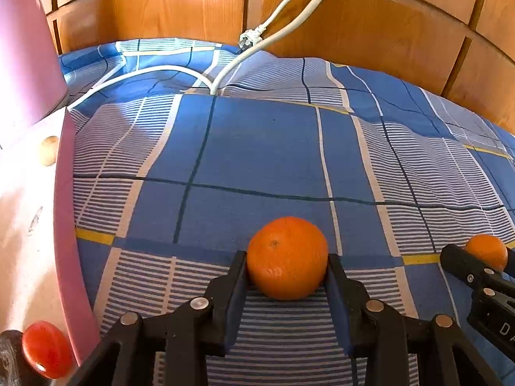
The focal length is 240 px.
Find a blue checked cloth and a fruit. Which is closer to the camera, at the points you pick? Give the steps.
Blue checked cloth: pixel (180, 172), depth: about 15.4 cm
Fruit: pixel (287, 252), depth: about 9.9 cm
Compare the depths: 9.9 < 15.4
Answer: fruit
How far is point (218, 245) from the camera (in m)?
0.12
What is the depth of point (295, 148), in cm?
18.8
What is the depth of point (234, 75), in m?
0.26
